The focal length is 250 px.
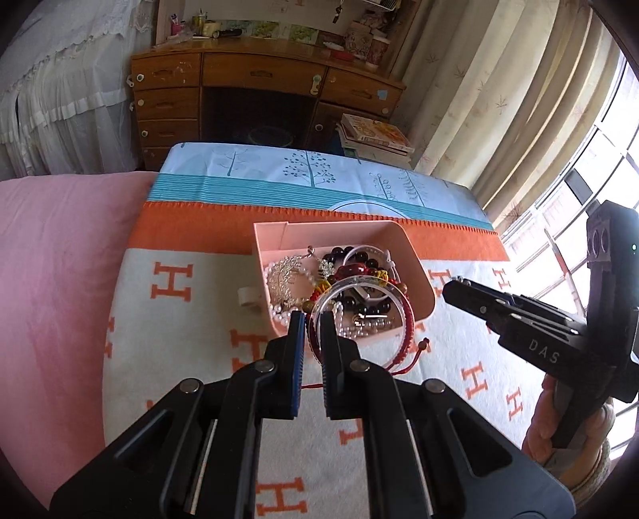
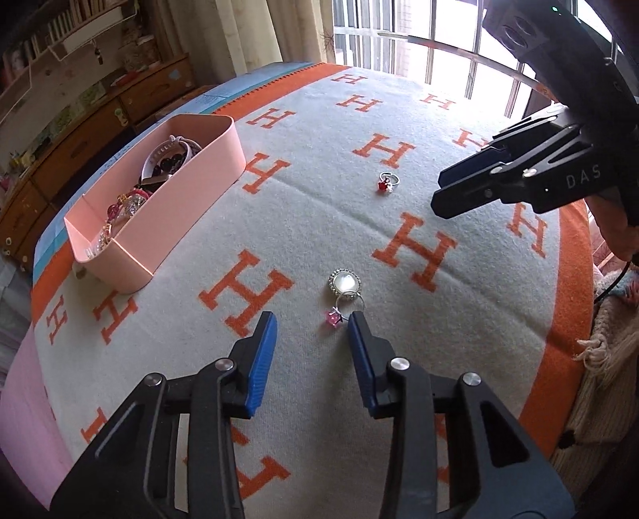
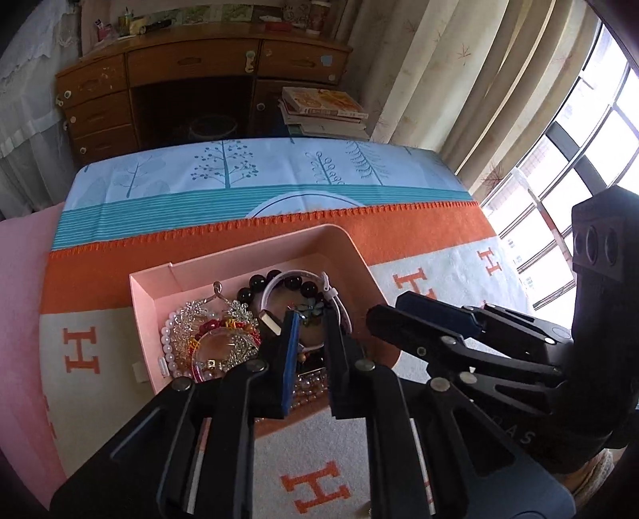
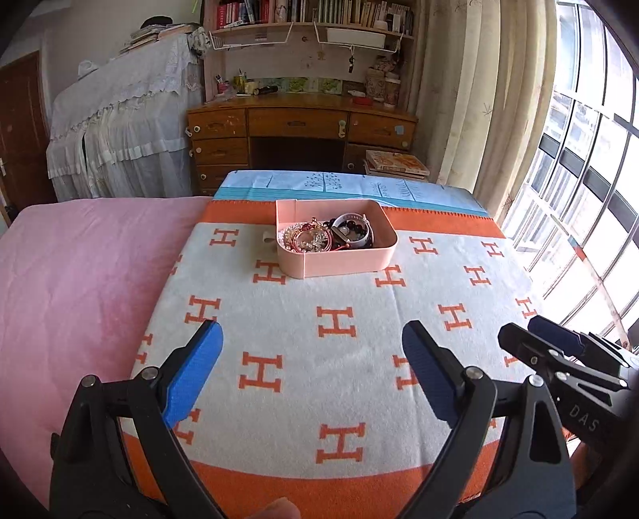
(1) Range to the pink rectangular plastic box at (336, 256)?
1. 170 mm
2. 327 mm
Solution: 2.
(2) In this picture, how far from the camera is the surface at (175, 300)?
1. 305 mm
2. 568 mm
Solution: 1.
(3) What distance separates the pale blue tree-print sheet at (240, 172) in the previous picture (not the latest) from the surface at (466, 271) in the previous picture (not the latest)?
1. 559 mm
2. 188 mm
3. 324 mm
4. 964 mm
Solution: 3.
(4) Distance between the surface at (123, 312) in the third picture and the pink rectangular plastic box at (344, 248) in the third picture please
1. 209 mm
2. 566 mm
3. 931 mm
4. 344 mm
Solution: 1.
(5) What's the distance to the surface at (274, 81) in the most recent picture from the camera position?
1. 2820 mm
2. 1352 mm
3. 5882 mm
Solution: 2.
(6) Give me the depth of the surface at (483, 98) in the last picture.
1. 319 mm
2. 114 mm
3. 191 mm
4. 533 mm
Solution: 4.
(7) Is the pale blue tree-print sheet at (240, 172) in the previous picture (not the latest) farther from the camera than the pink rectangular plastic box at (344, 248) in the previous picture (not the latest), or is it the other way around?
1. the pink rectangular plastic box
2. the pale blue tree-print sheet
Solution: 2.
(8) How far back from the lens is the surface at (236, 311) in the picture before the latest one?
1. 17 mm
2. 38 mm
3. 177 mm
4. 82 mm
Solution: 3.
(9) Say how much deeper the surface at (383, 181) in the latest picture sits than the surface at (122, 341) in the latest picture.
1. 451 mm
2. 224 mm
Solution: 2.
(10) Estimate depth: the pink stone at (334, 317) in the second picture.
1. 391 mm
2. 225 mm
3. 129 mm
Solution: 3.
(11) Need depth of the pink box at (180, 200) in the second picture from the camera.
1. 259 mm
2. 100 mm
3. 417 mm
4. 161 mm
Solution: 4.
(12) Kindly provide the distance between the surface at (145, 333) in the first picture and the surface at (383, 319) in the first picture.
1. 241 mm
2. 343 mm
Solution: 1.
